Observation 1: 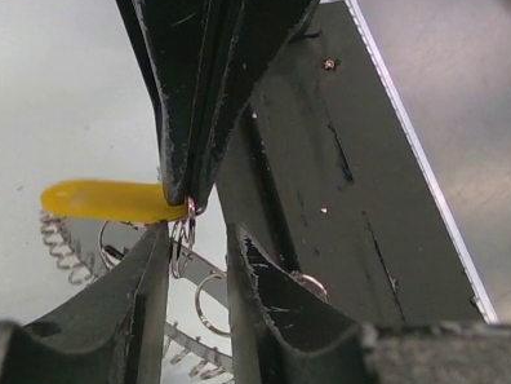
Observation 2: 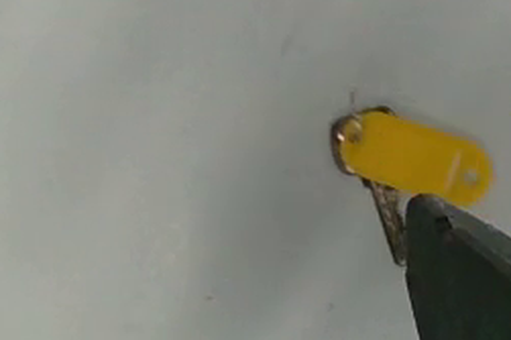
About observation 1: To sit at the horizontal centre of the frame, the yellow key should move right.
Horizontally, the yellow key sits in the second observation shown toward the right.
